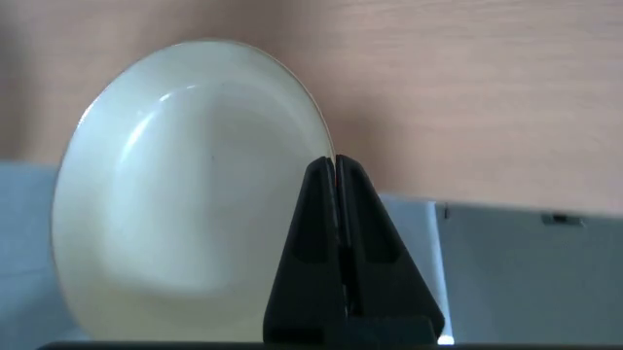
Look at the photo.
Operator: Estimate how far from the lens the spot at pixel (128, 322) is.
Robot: 6.0 in
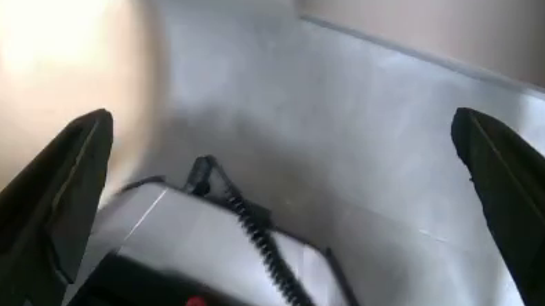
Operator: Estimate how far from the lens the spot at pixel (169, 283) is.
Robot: 21.3 in
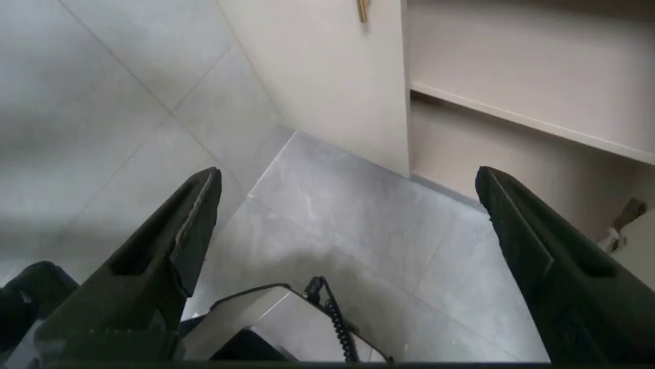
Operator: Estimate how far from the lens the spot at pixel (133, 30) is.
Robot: 22.7 in
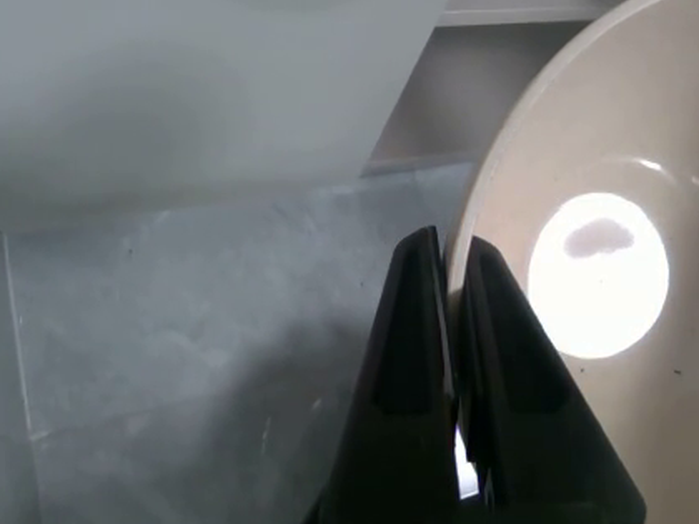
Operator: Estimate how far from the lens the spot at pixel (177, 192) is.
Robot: 23.9 in
